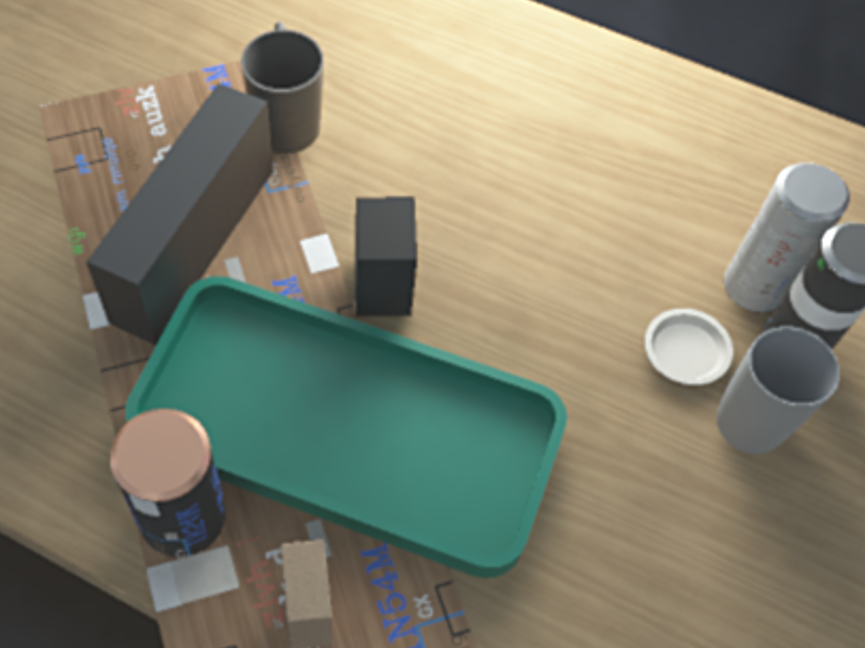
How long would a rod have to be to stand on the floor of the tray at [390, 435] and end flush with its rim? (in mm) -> 17 mm
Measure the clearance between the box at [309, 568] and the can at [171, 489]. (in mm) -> 59 mm
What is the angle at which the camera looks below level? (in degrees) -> 59 degrees
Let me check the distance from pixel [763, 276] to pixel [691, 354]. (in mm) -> 82 mm
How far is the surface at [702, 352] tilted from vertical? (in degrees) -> 90 degrees
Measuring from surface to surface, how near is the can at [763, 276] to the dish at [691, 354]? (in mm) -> 29 mm
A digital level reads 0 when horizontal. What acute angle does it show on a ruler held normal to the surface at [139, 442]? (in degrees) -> 90 degrees
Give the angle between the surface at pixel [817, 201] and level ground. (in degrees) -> 1 degree
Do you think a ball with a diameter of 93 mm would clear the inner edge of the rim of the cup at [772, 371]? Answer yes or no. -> No
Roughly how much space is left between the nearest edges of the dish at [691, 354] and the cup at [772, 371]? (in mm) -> 14 mm
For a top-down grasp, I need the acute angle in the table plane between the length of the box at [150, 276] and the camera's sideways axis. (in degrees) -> 65 degrees
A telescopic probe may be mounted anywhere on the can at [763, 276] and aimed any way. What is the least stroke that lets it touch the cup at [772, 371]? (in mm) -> 69 mm
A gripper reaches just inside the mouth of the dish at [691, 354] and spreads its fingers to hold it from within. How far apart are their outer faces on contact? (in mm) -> 60 mm
